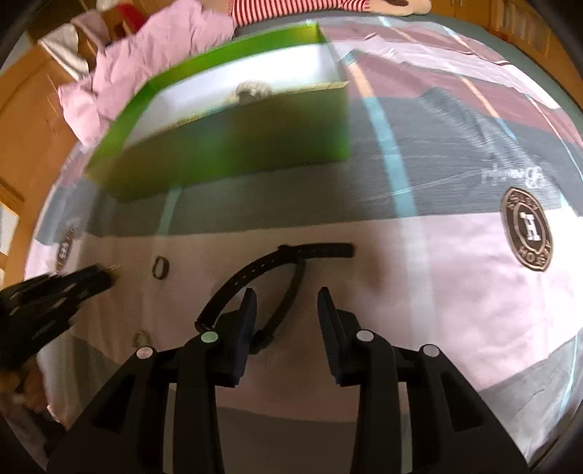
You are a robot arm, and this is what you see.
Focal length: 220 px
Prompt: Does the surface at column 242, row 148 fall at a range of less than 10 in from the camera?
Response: Yep

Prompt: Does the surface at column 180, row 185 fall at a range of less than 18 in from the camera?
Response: Yep

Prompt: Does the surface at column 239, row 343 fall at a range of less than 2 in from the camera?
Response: Nope

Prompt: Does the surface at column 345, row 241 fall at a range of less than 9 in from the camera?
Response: Yep

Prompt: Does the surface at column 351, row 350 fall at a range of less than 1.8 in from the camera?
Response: Nope

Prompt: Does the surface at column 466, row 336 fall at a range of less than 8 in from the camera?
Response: Yep

